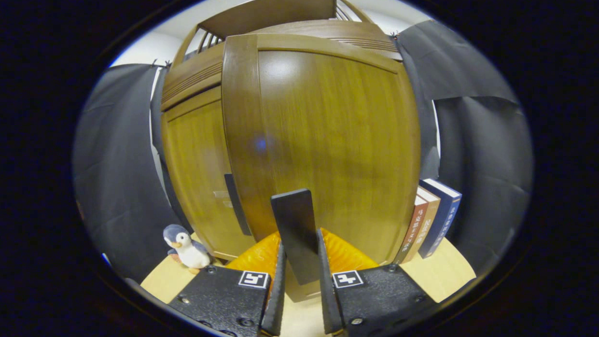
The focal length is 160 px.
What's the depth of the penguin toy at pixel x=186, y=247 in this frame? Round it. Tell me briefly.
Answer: About 35cm.
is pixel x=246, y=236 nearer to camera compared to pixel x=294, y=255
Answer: no
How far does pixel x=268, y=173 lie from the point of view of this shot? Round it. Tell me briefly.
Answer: Roughly 14cm from the viewpoint.
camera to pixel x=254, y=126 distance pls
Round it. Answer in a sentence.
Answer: That's 13cm.
